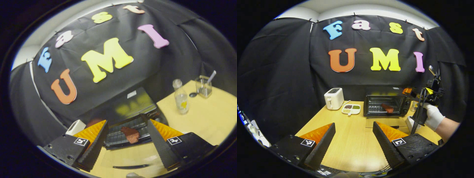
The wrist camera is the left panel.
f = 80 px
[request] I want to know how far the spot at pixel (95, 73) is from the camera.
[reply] about 0.616 m
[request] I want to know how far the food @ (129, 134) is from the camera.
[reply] about 0.311 m
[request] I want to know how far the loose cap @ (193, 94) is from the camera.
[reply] about 0.321 m
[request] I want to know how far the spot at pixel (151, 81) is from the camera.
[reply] about 0.572 m
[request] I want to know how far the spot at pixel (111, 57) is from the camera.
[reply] about 0.574 m
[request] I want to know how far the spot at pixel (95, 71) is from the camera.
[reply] about 0.614 m
